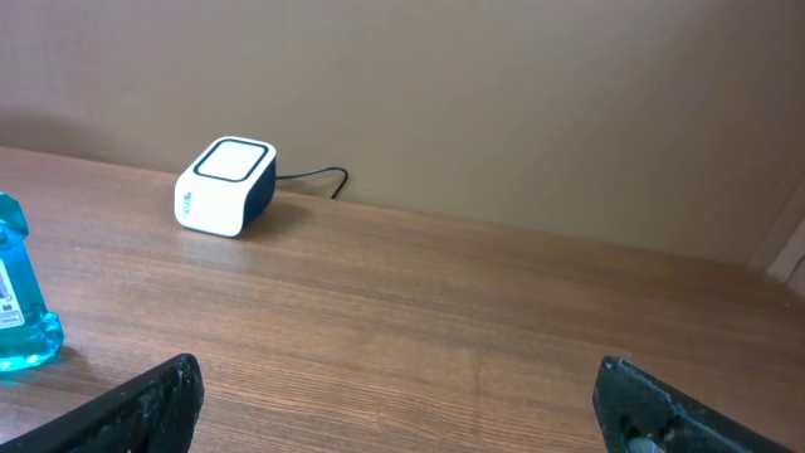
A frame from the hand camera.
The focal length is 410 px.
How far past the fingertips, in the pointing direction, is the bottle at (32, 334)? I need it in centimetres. 15.2 cm
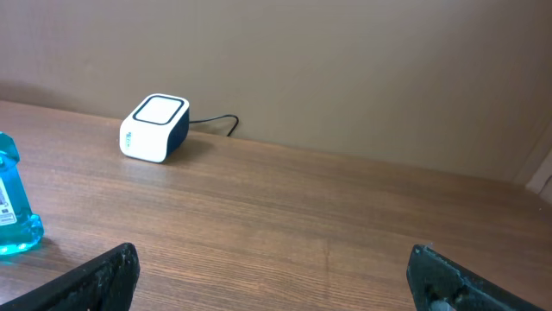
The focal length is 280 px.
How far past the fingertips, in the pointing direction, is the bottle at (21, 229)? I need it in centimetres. 15.4 cm
